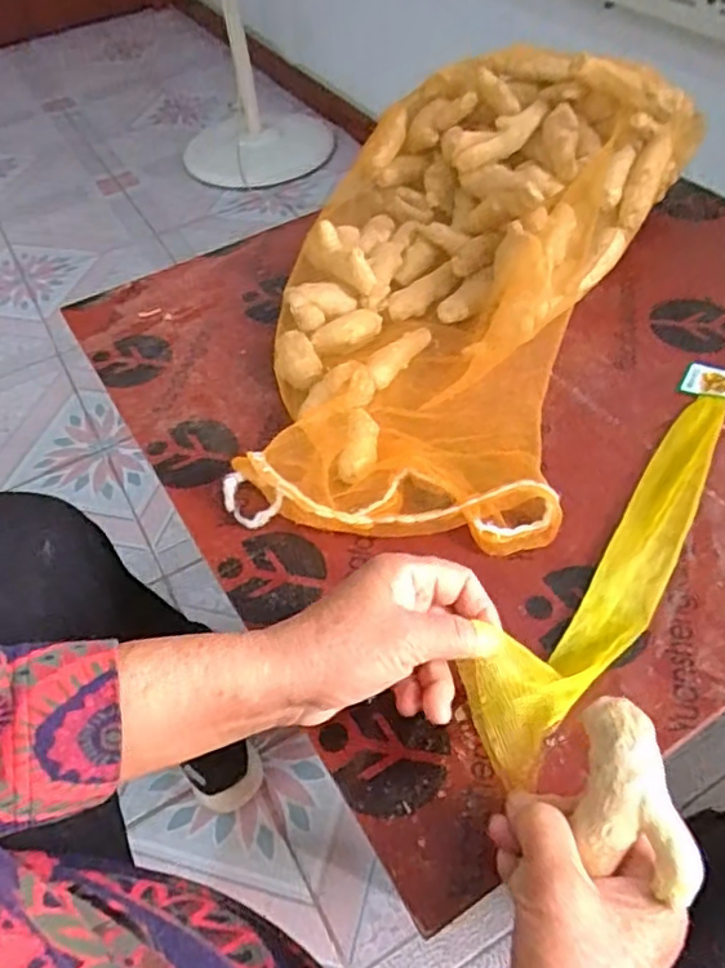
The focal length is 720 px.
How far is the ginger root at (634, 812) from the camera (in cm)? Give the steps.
Opposite edges: (599, 698), (677, 910)
Real span ≈ 9.7 cm
Apparent span = √((677 - 599)² + (910 - 698)²) = 226 px
Distance = focal length × real span / apparent span = 720 × 9.7 / 226 = 30.9 cm
